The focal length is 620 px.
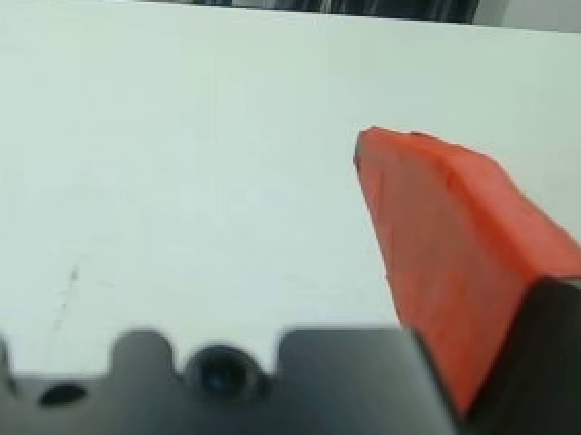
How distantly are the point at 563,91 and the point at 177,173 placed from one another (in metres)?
0.385

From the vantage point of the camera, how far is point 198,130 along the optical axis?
35.6 cm

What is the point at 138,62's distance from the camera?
44.9 cm

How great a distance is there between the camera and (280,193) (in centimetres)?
30.5

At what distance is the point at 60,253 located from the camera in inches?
8.77

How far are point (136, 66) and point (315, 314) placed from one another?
0.936 ft

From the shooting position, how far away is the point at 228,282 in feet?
0.762

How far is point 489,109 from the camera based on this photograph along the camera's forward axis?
19.17 inches

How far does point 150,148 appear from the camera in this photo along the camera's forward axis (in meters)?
0.322

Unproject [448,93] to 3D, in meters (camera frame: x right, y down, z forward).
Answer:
(0.116, -0.094, 0.505)

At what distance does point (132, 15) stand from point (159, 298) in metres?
0.436

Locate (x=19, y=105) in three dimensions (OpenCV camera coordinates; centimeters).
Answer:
(-15.6, -6.6, 33.6)

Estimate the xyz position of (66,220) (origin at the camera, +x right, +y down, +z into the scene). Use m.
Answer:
(-0.091, 0.002, 0.244)

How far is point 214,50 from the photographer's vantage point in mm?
513

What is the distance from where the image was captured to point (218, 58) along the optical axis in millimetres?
495
